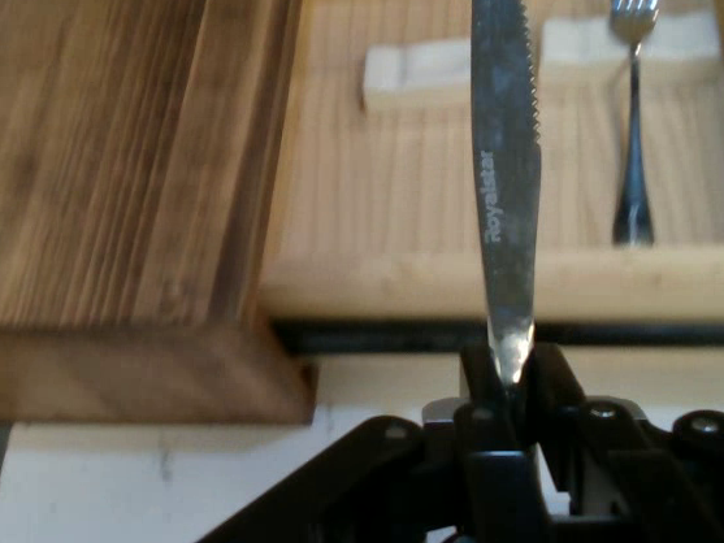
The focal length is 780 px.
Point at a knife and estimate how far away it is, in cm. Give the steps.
Pixel: (504, 174)
Endpoints: (474, 161), (540, 159)
Size in the image = √((540 - 474)² + (161 - 159)²) = 66 px
Actual size ≈ 1.4 cm
Distance = focal length × actual size / size in the image = 780 × 1.4 / 66 = 16.5 cm
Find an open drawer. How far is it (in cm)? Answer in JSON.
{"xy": [385, 286], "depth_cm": 36.0}
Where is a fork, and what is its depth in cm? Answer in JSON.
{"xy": [633, 98], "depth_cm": 47.7}
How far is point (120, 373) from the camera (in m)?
0.391
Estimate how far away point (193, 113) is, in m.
0.396
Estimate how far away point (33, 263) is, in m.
0.367
